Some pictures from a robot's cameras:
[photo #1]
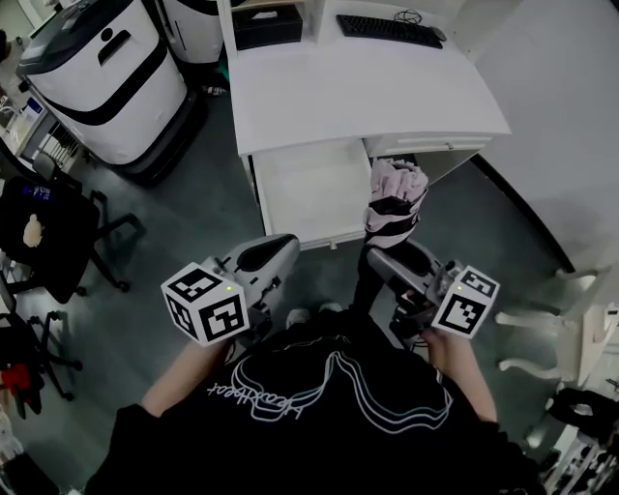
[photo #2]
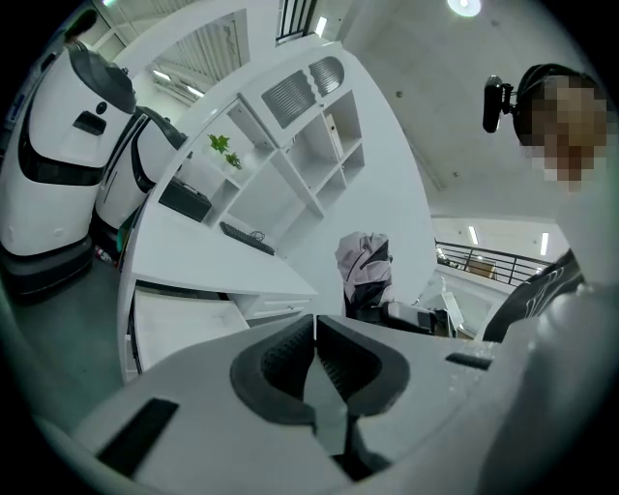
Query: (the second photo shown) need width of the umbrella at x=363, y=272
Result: 2.8in or so.
